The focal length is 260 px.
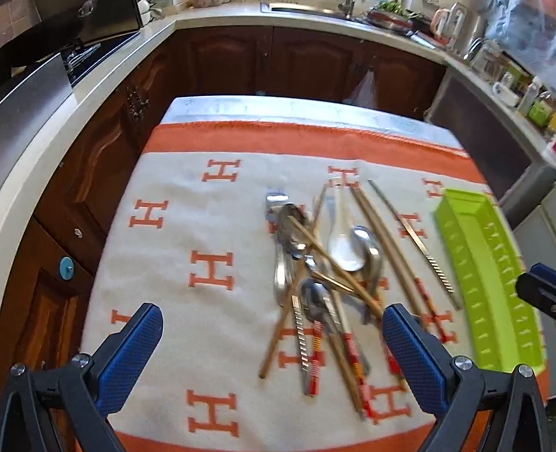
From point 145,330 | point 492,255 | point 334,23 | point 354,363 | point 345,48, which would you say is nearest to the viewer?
point 145,330

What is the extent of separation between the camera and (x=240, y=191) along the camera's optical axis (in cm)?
33.3

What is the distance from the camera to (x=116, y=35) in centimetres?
55.8

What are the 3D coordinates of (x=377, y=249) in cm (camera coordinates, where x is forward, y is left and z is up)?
(28.4, -11.4, -2.6)

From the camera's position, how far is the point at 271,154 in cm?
38.1

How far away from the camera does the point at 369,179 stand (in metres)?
0.37

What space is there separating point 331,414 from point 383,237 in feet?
0.71

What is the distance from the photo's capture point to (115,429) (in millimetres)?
155

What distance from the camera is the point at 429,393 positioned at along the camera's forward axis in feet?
0.20

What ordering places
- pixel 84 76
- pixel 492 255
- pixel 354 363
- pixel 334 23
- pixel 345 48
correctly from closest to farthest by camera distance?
pixel 354 363, pixel 492 255, pixel 84 76, pixel 334 23, pixel 345 48

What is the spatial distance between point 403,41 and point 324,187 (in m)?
0.88

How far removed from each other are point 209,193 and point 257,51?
2.479 feet

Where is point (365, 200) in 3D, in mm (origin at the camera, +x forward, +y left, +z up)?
(346, -120, 35)

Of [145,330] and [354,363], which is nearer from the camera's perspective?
[145,330]

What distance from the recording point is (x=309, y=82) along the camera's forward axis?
0.92m

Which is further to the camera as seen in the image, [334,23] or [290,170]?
[334,23]

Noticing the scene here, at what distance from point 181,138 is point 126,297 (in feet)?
0.87

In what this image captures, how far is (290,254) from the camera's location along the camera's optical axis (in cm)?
28.4

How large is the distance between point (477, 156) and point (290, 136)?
765mm

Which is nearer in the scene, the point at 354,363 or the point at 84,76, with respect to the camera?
the point at 354,363

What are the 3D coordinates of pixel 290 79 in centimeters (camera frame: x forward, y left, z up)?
(90.0, -5.3, 57.1)

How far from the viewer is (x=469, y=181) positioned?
0.42 meters

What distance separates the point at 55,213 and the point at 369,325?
446 millimetres
